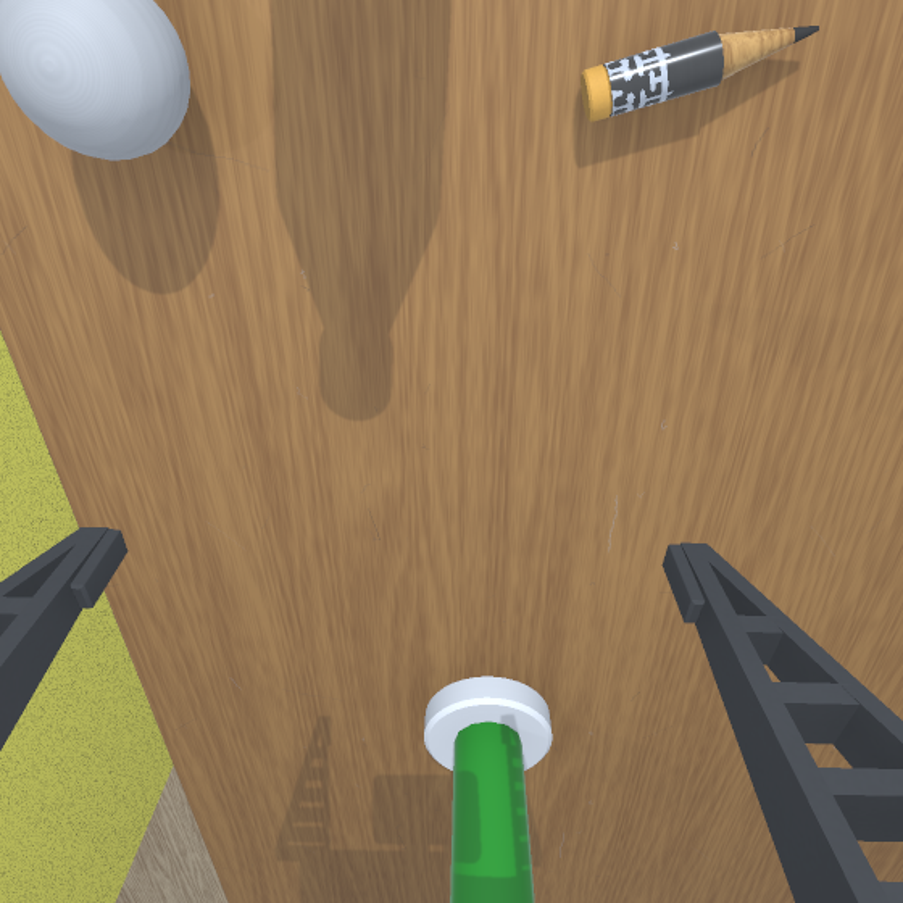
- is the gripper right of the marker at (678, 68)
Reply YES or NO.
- NO.
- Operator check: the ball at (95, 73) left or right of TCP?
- Left.
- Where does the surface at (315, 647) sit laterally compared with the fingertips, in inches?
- Left: 3.2 in.
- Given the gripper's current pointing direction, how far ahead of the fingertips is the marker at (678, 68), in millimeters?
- 185 mm.
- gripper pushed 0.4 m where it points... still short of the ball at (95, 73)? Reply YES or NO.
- NO.
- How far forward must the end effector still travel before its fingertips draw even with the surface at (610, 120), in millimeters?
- 202 mm.
